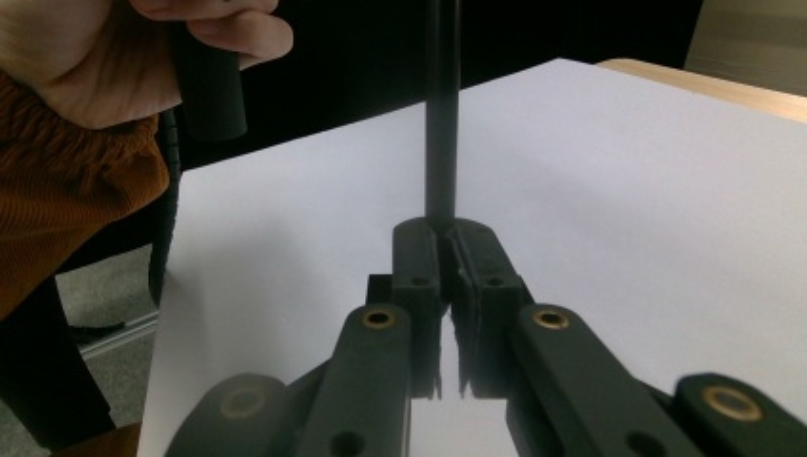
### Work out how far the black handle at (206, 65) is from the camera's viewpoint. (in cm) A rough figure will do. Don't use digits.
Sixteen centimetres.

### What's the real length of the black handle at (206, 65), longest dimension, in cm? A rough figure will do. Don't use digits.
Four centimetres.

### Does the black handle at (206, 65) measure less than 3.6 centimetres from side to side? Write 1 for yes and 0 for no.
1

